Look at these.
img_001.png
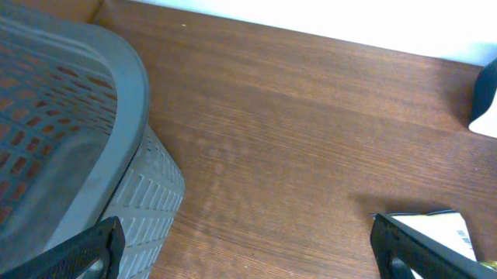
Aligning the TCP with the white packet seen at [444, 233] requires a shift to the right.
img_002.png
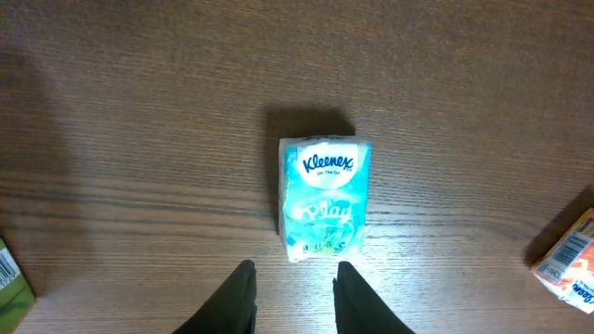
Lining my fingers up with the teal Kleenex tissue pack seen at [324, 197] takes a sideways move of 17 millimetres to the right.
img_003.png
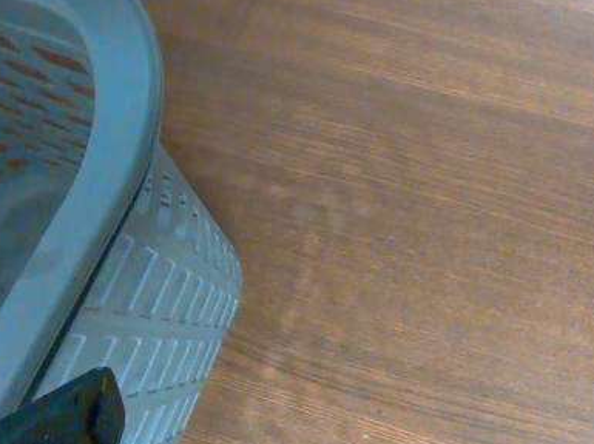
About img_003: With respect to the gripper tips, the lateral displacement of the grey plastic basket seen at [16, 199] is 293 millimetres to the left.
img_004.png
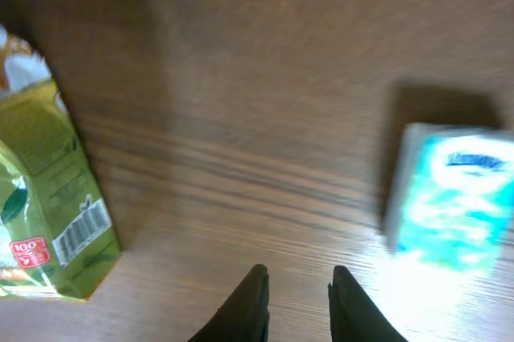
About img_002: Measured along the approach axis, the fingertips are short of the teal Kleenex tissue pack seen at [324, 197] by 82 millimetres.
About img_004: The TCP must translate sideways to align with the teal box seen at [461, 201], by 76 millimetres to the right.
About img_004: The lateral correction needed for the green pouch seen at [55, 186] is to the left.
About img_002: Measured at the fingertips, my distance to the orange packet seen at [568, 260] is 273 millimetres.
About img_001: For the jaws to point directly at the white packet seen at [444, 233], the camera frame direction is down.
